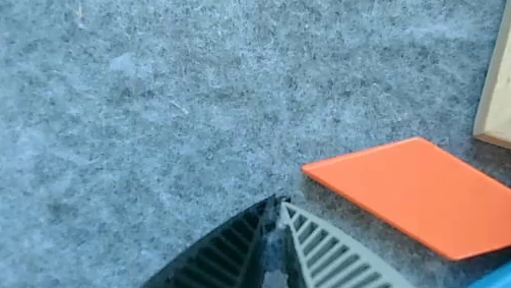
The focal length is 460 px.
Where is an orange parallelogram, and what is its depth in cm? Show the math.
Pixel: (408, 182)
Opposite edges: (412, 237), (457, 159)
Size in pixels = sqrt((457 - 412)**2 + (237 - 159)**2) = 90 px
True size ~ 2.5 cm
Depth = focal length * true size / size in pixels = 460 * 2.5 / 90 = 12.8 cm
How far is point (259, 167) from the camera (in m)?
0.132
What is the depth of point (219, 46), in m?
0.135
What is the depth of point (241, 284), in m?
0.095
